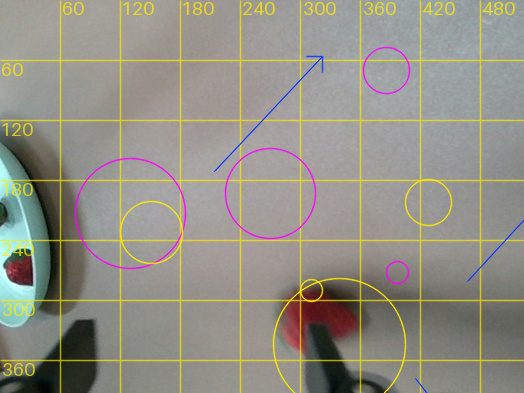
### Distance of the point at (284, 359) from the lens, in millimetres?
Approx. 261 mm

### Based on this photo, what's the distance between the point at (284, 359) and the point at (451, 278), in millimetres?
Approx. 112 mm

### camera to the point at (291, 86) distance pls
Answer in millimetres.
Approx. 218 mm

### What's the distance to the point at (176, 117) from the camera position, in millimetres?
Approx. 267 mm

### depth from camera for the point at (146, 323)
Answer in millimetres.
Approx. 334 mm

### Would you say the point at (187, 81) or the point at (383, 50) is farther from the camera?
The point at (187, 81)

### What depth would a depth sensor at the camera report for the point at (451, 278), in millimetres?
Approx. 195 mm

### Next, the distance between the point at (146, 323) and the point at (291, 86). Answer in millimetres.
Approx. 217 mm

